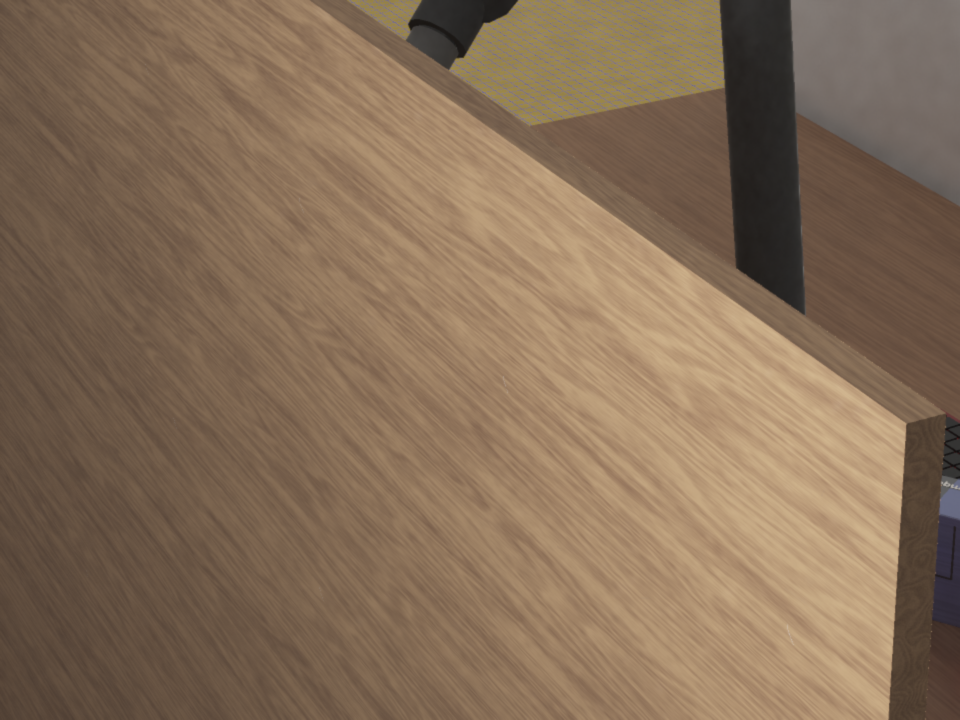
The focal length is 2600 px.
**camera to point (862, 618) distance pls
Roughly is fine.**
Approx. 114cm.

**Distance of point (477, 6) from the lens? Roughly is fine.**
Approx. 205cm.

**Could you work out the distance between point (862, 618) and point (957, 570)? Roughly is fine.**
Approx. 91cm.

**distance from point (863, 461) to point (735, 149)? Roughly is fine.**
Approx. 88cm.

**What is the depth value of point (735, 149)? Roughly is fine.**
Approx. 197cm.

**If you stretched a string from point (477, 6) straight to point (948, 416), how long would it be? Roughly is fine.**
Approx. 61cm.

